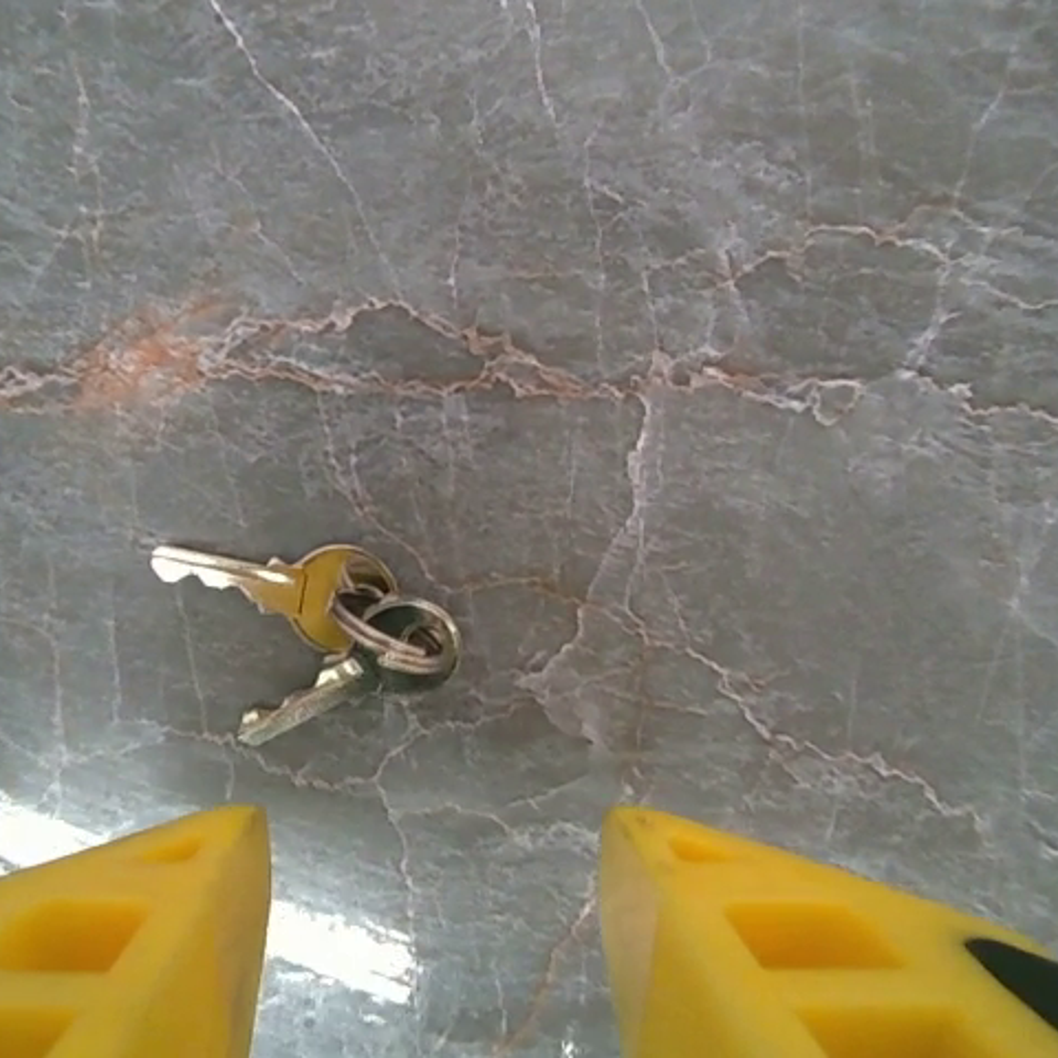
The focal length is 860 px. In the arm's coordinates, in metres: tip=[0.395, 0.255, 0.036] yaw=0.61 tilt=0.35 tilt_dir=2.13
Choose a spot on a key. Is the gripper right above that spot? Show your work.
Key: at (261, 578)
Going straight down, the gripper lands at: (434, 777)
Offset right in the picture ≈ -0.021 m
Offset up in the picture ≈ 0.027 m
Picture right, in the arm's axes = (cos(yaw), sin(yaw)) = (cos(0.61), sin(0.61)) = (0.820, 0.573)
Picture up, in the arm's axes = (-sin(yaw), cos(yaw)) = (-0.573, 0.820)
Move = offset right · picture right + offset up · picture up = -0.021 · (0.820, 0.573) + 0.027 · (-0.573, 0.820) = (-0.033, 0.010) m
New position = tip + move = (0.395, 0.255) + (-0.033, 0.010) = (0.362, 0.265) m
Length of the move = √((-0.033)² + 0.010²) = 0.034 m
Lined up (within 0.02 m)? 0.034 ≥ 0.02, so no
